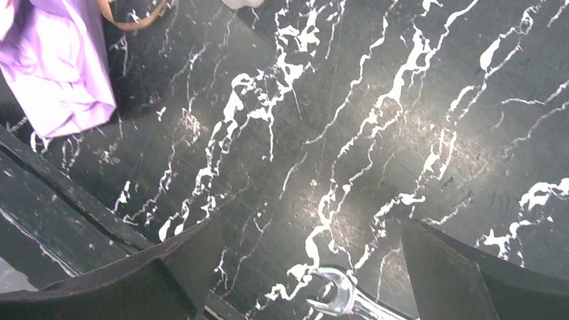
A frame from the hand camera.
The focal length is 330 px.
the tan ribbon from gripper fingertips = 13in.
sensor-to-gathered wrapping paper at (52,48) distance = 13in.
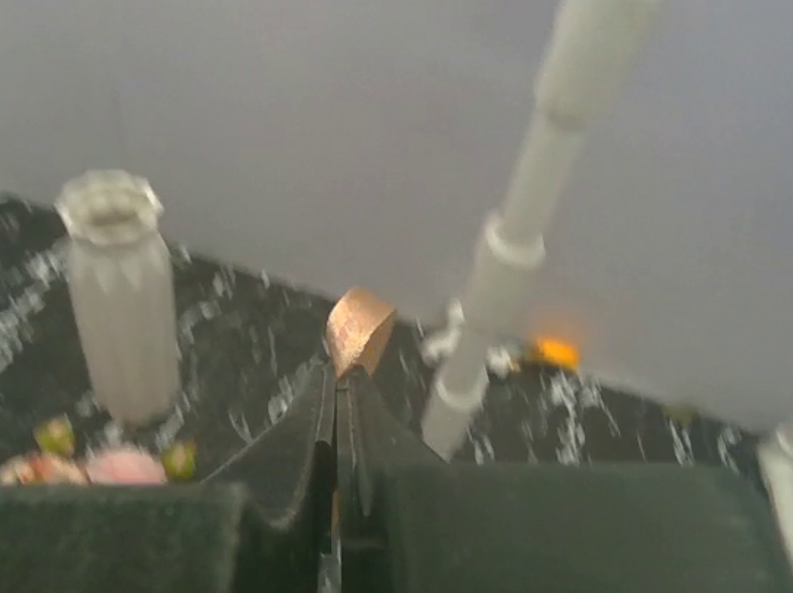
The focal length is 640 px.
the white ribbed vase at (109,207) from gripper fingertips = 16in.
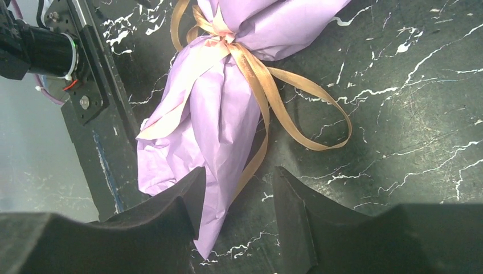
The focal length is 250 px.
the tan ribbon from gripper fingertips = 3in.
